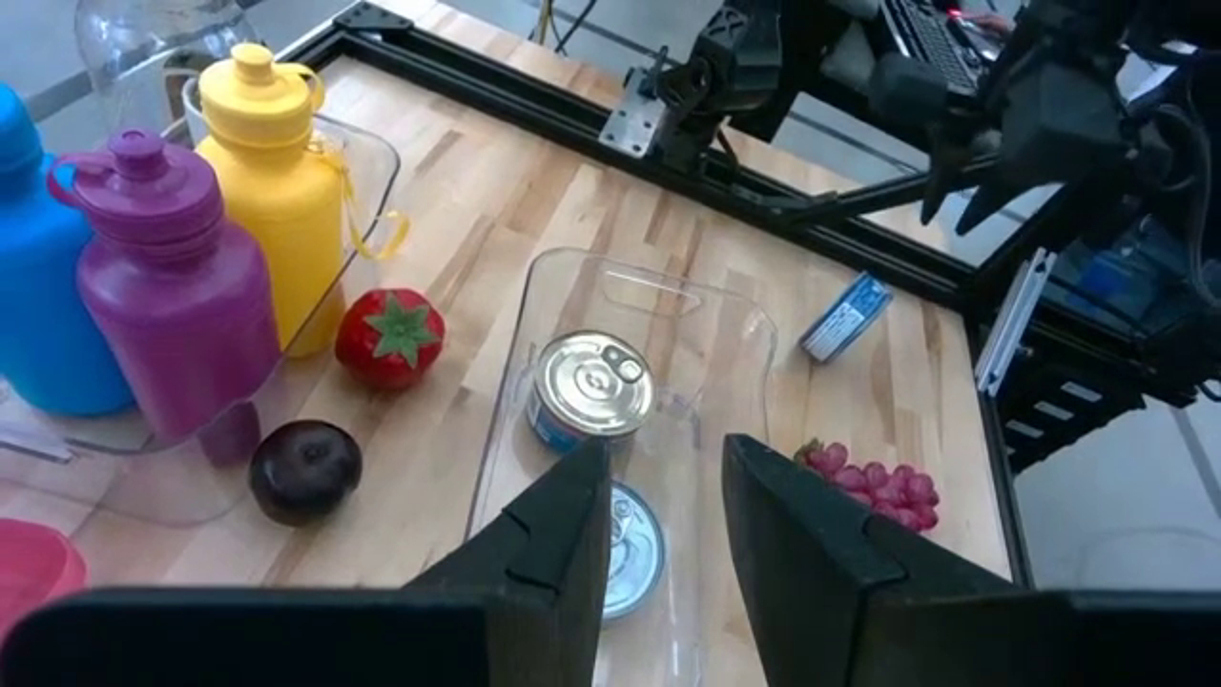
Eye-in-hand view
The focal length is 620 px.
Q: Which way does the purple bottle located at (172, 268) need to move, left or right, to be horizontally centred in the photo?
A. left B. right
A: B.
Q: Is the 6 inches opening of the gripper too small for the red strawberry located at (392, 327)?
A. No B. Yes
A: A.
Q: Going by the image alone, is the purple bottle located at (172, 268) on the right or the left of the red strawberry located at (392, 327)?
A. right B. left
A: B.
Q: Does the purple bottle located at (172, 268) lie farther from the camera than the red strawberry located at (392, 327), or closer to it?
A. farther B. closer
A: B.
